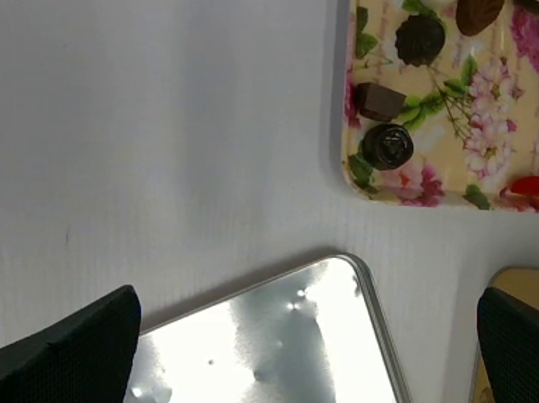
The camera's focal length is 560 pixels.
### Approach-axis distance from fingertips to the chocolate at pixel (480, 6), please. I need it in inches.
9.1 inches

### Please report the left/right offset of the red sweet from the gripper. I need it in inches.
right: 5.7 inches

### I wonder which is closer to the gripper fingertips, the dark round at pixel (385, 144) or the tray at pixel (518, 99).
the dark round

